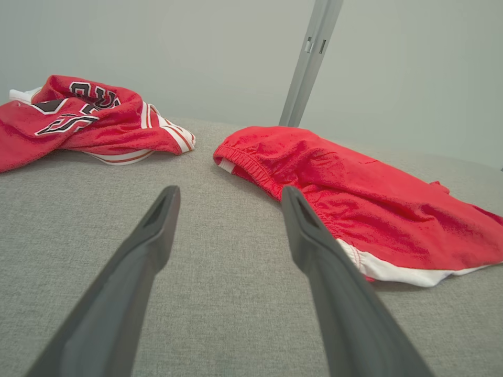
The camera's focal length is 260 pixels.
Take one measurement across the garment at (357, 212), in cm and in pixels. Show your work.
Actual span ≈ 30.2 cm
Edge pixels: (213, 155), (488, 264)
Span in pixels = √((488 - 213)² + (264 - 155)²) = 296 px
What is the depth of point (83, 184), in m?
0.250
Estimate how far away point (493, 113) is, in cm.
82.2
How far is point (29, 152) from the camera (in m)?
0.250
